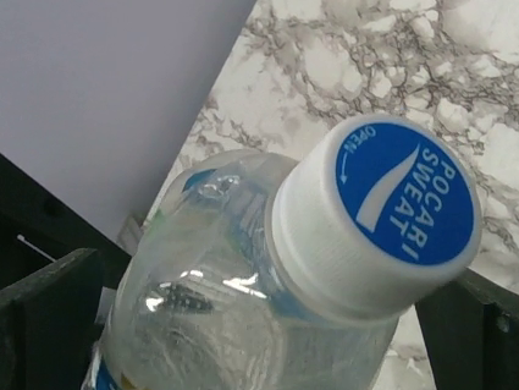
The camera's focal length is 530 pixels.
Operator: How far does the bottle at column 203, row 377 lie from the point of view of this shot?
Robot: About 4 inches.
Operator: Are my fingertips within 2 inches of the blue-topped white cap? Write 1 for yes and 0 for no.
Robot: 0
